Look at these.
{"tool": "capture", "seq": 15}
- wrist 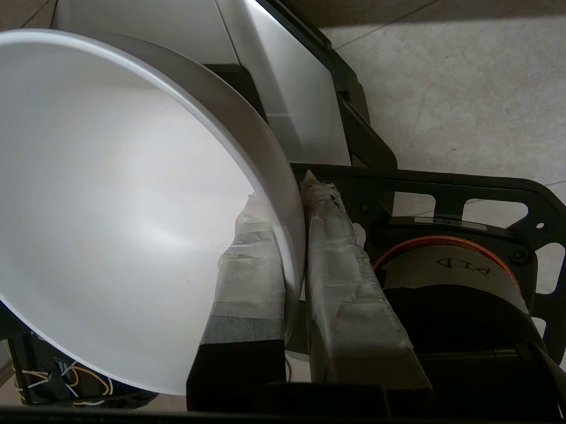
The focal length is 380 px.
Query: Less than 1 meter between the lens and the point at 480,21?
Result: yes
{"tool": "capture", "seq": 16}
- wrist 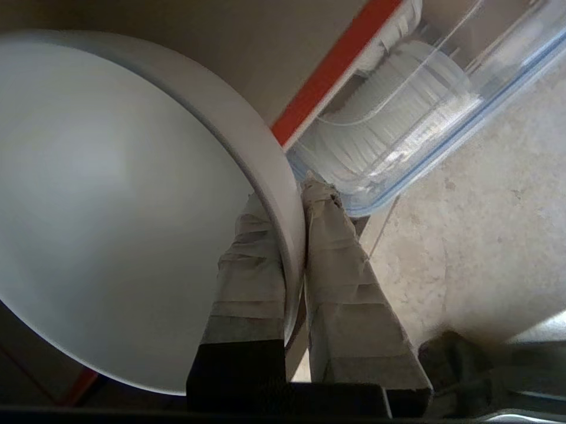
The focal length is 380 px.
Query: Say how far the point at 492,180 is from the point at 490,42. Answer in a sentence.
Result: Measured in 3D, the distance from the point at 492,180 to the point at 490,42 is 0.339 meters.
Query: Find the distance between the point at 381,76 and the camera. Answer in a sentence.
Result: The distance from the camera to the point at 381,76 comes out to 0.326 meters.
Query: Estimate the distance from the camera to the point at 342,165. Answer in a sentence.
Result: The distance between the lens and the point at 342,165 is 0.359 meters.
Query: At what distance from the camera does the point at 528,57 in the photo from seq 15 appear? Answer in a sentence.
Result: The distance from the camera to the point at 528,57 in the photo from seq 15 is 0.552 meters.
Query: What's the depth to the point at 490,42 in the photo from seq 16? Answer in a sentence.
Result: The point at 490,42 in the photo from seq 16 lies at roughly 0.284 meters from the camera.
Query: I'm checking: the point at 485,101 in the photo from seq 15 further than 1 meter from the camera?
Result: no
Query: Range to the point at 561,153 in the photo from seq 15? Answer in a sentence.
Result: From where the picture was taken, the point at 561,153 in the photo from seq 15 is about 0.604 meters away.
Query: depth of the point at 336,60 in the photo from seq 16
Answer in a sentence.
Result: Relative to the camera, the point at 336,60 in the photo from seq 16 sits at a depth of 0.146 meters.
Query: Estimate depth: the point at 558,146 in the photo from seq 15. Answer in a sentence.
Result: Relative to the camera, the point at 558,146 in the photo from seq 15 sits at a depth of 0.600 meters.
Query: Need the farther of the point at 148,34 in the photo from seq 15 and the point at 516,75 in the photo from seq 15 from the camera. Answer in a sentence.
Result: Comparing the point at 516,75 in the photo from seq 15 and the point at 148,34 in the photo from seq 15, the more distant object is the point at 516,75 in the photo from seq 15.
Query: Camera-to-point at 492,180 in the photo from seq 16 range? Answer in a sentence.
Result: The point at 492,180 in the photo from seq 16 is at a depth of 0.574 meters.
